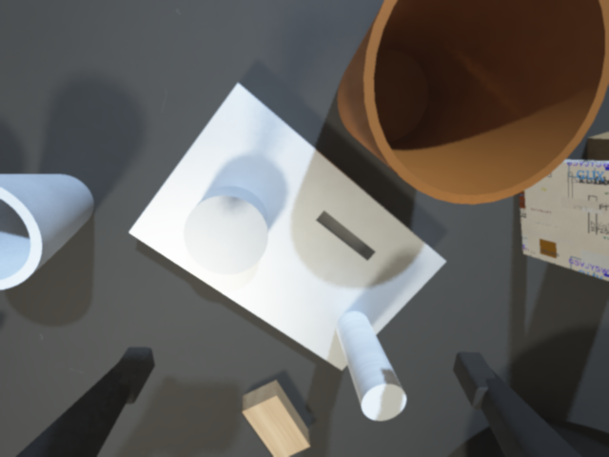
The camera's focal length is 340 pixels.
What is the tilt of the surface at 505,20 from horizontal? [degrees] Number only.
83
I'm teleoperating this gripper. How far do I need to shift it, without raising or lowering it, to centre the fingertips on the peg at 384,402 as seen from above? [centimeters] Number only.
6.3
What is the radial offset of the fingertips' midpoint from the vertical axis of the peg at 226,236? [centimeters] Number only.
3.8
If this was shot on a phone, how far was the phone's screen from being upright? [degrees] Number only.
72
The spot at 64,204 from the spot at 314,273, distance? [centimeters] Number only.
13.3
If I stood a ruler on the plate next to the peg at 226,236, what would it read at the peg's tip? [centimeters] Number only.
2.5
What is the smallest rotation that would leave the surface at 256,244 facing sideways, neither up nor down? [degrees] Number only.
90
